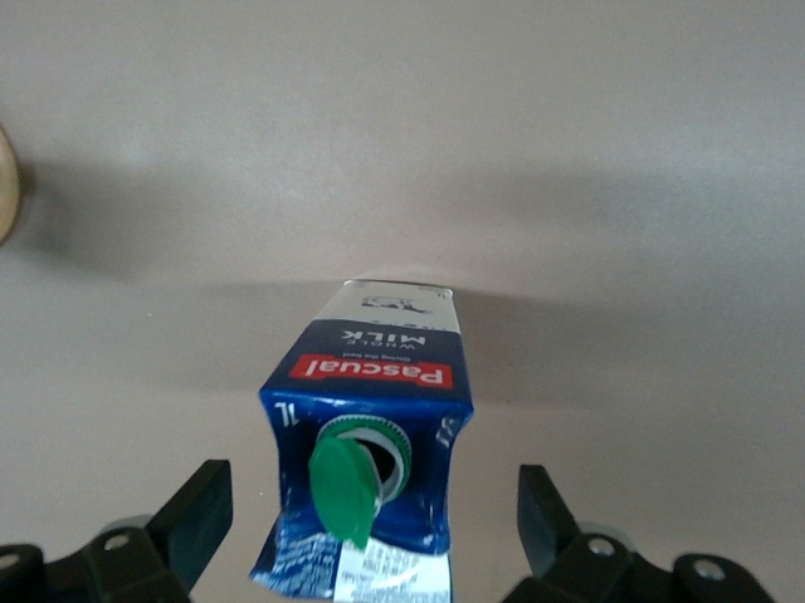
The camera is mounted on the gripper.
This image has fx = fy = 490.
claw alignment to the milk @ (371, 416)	Left: 0.0 centimeters and up: 2.9 centimeters
